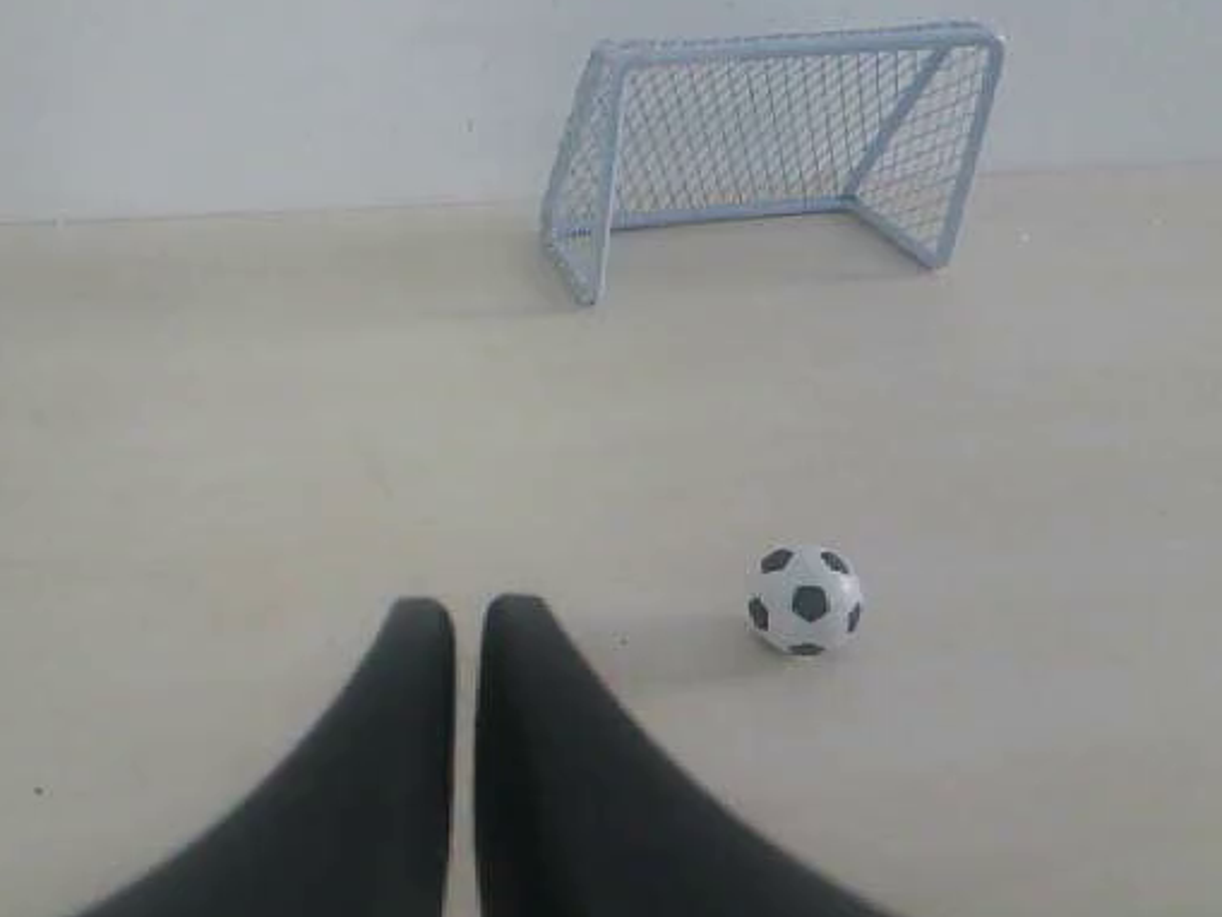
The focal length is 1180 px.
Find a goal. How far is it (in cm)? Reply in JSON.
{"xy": [764, 130], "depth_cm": 65.8}
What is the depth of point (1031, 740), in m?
0.352
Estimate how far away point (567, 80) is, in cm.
65.8
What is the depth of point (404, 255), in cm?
62.6
